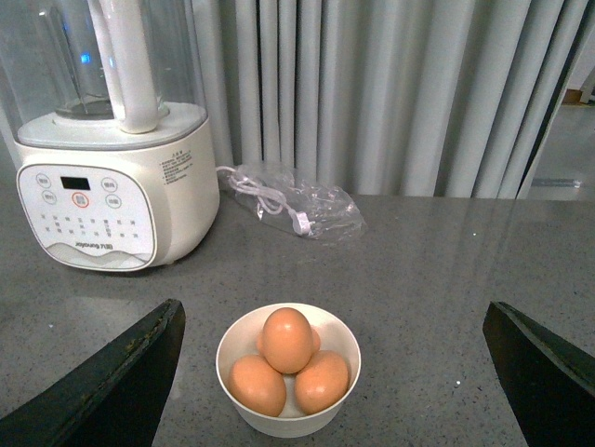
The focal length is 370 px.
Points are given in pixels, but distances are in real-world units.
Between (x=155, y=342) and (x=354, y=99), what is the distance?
1.978 ft

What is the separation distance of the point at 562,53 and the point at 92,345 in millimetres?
714

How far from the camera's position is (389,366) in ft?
1.143

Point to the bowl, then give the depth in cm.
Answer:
(288, 423), 25.8 cm

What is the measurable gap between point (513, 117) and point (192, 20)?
1.673ft

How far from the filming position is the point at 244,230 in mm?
556

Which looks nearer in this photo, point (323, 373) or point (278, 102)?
point (323, 373)

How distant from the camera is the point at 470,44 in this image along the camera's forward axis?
0.555 m

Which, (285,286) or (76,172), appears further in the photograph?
(285,286)

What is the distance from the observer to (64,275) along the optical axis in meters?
0.457

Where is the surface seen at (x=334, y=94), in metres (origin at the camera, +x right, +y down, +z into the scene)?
(0.057, -0.210, 0.582)

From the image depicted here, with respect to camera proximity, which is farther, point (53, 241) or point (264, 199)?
point (264, 199)

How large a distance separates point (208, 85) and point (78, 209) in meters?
0.293

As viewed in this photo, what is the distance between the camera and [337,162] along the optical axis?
66.4cm

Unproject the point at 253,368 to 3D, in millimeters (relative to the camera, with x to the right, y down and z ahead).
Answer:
(-36, 111, 294)

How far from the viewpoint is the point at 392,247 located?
1.731 ft

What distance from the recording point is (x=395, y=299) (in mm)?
431

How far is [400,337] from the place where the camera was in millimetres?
380
